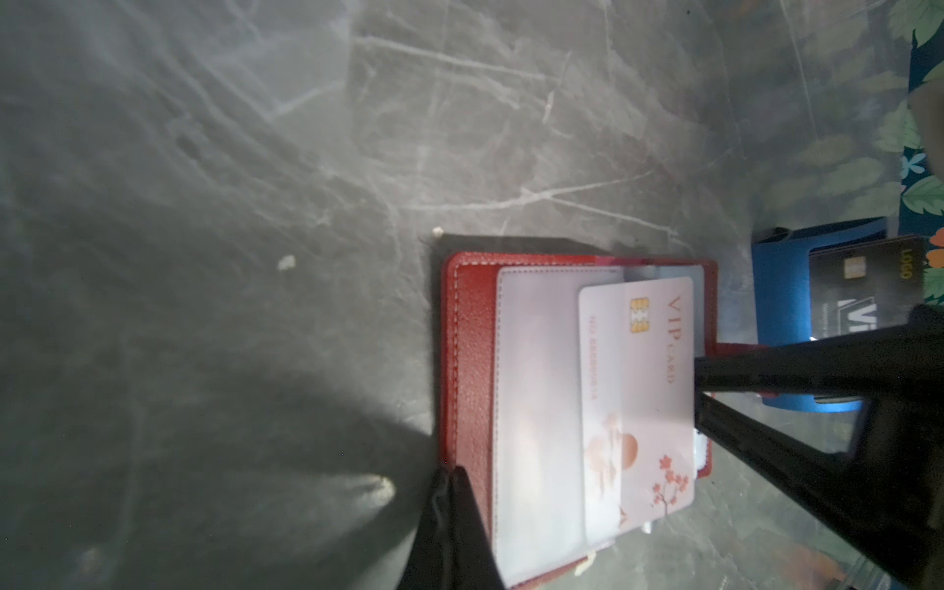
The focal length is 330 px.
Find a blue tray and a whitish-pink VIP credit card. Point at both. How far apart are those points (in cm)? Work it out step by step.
Blue tray: pixel (781, 297), depth ≈ 19.6 cm
Whitish-pink VIP credit card: pixel (648, 383), depth ≈ 12.2 cm
Difference in the image plane ≈ 12.5 cm
Depth difference = 19.6 - 12.2 = 7.4 cm
Straight-line distance = √(difference in the image plane² + depth difference²) = √(12.5² + 7.4²) = 14.5 cm
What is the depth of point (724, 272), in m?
0.182
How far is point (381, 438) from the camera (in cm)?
8.5
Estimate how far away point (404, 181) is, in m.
0.086
